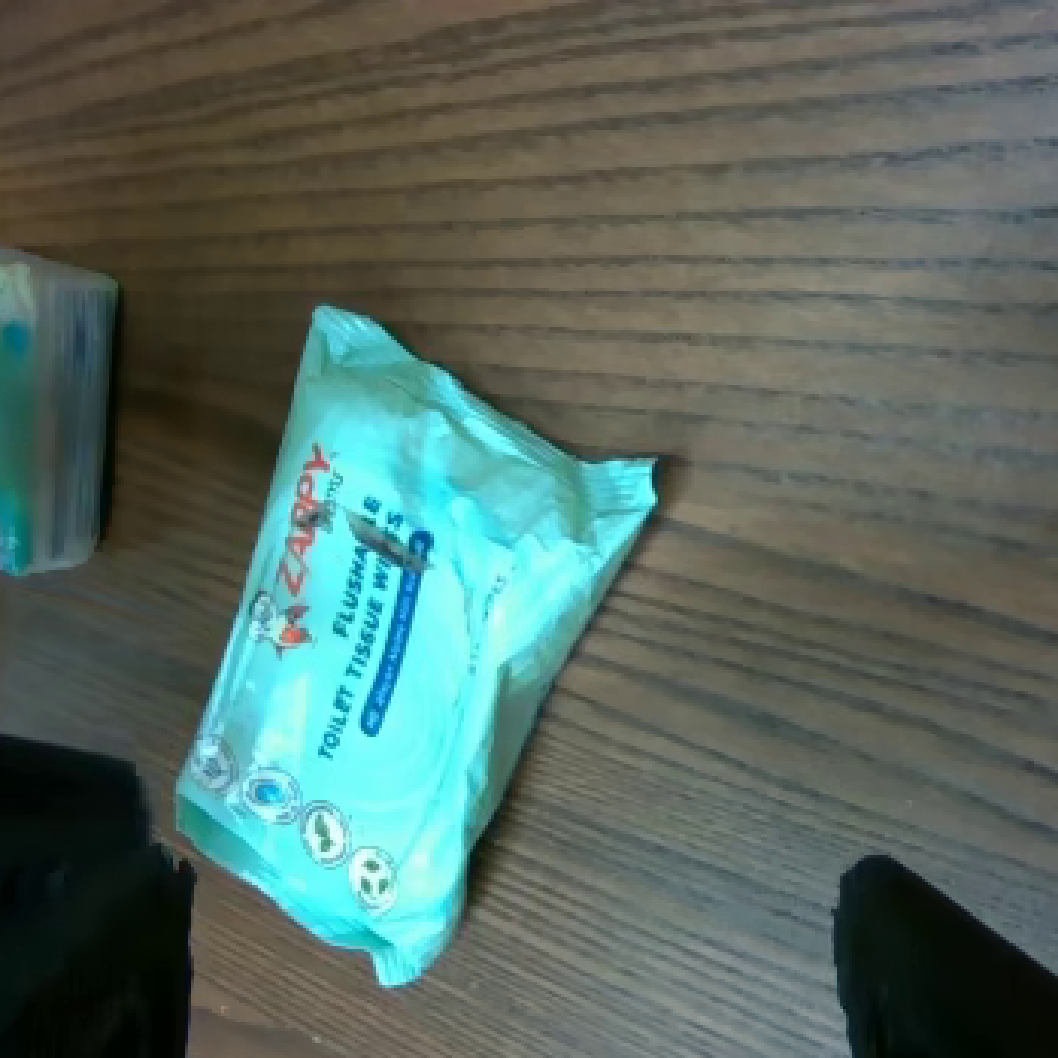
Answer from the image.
A horizontal scan of the image sees the tissue packet at (7,313) before the teal packet at (444,532). At which edge, right or left, does the scan finish?
(1) left
(2) right
Answer:
(2)
If the tissue packet at (7,313) drifted to the left in the image, would it gain clearance from the teal packet at (444,532)?
(1) yes
(2) no
Answer:
(1)
